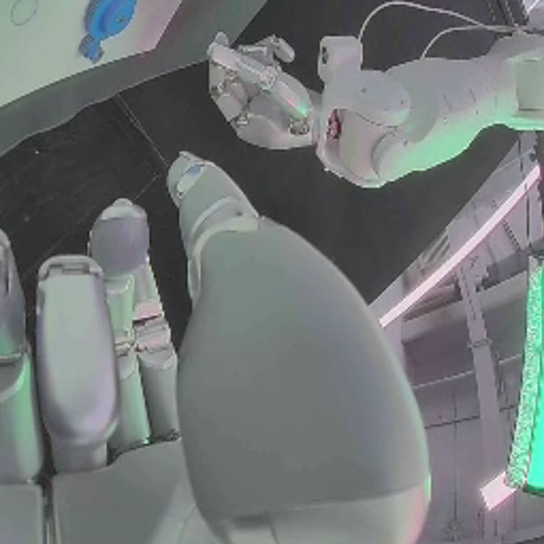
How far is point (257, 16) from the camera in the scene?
0.652 m

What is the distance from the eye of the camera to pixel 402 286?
2.495m

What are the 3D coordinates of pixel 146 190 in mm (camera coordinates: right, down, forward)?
(-427, -228, 904)

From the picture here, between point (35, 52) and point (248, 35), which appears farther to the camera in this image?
point (248, 35)

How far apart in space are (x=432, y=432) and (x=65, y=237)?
3.155 metres

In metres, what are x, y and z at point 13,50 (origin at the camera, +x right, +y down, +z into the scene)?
(-0.198, -0.149, 0.140)

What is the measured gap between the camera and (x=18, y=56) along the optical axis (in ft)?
0.487

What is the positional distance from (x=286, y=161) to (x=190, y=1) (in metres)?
0.726

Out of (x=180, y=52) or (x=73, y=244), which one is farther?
(x=73, y=244)

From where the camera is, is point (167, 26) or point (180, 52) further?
point (180, 52)

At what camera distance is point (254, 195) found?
3.555 ft

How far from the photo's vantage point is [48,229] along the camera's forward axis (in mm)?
610

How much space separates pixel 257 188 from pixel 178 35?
69.5 cm

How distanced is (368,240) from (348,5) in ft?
2.404

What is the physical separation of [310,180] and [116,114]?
29.89 inches

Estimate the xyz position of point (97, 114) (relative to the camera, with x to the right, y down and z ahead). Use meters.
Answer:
(-0.591, -0.454, 0.813)

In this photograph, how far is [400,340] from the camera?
273.4 cm

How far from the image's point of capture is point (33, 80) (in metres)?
0.186

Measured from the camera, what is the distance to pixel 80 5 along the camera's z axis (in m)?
0.174

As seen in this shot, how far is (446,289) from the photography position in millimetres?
2626

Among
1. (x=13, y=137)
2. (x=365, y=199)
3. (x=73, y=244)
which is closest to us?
(x=13, y=137)

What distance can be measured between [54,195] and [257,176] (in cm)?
70.8

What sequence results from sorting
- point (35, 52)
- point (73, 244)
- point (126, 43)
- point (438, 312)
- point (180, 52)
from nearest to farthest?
point (35, 52) < point (126, 43) < point (180, 52) < point (73, 244) < point (438, 312)
